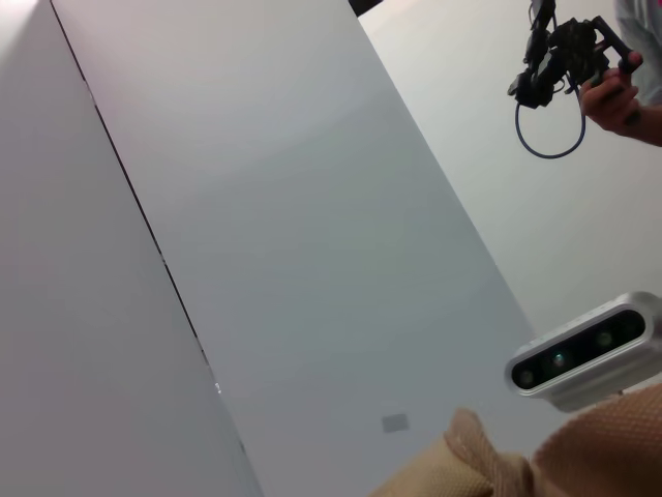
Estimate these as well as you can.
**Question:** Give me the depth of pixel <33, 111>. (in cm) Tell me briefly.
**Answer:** The camera is separated from pixel <33, 111> by 86.2 centimetres.

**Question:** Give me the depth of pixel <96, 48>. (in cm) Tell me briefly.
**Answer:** The camera is separated from pixel <96, 48> by 102.8 centimetres.

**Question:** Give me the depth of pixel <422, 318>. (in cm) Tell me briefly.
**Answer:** The camera is separated from pixel <422, 318> by 83.1 centimetres.

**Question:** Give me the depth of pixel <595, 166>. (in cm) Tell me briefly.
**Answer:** The camera is separated from pixel <595, 166> by 201.5 centimetres.

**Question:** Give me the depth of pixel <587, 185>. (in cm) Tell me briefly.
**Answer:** The camera is separated from pixel <587, 185> by 201.9 centimetres.

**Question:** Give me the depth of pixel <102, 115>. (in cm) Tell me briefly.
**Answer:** The camera is separated from pixel <102, 115> by 101.1 centimetres.

